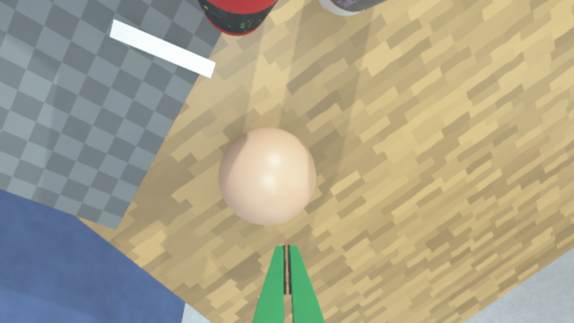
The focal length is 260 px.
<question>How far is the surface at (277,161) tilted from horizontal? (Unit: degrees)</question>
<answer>36°.</answer>
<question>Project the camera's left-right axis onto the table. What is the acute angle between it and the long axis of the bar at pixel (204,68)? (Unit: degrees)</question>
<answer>23°.</answer>
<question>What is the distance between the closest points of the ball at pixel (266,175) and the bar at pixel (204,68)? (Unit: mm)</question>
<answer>44 millimetres.</answer>
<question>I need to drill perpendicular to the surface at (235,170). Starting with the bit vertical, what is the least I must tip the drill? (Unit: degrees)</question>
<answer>51°.</answer>
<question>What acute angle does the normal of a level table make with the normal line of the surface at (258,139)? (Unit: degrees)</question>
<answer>68°.</answer>
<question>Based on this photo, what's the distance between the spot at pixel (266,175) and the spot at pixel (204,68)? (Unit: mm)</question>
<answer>87 millimetres.</answer>
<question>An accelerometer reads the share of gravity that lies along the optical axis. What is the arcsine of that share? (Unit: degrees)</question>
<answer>68°.</answer>
